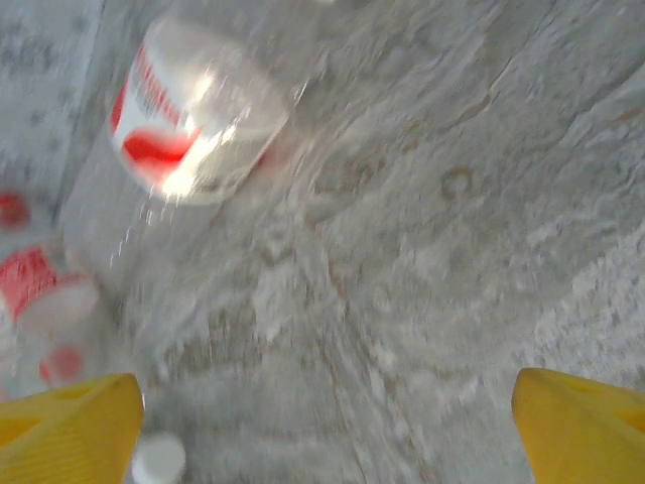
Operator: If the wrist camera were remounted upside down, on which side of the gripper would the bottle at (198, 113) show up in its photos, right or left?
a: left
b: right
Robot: b: right
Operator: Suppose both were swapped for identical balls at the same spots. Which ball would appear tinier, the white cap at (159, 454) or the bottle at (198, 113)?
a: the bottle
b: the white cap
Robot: b: the white cap
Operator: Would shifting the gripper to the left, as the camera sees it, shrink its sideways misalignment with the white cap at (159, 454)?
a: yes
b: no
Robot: a: yes
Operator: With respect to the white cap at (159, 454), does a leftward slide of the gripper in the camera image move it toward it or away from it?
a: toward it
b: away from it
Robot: a: toward it
